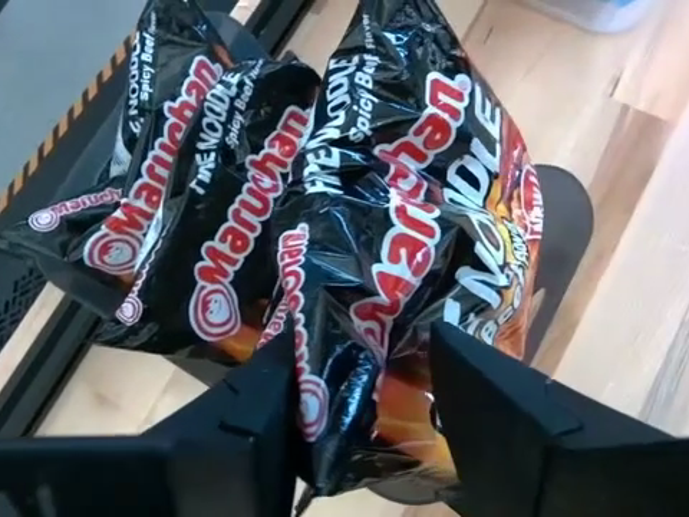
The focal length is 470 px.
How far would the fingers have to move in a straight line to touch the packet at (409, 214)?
approx. 0.03 m
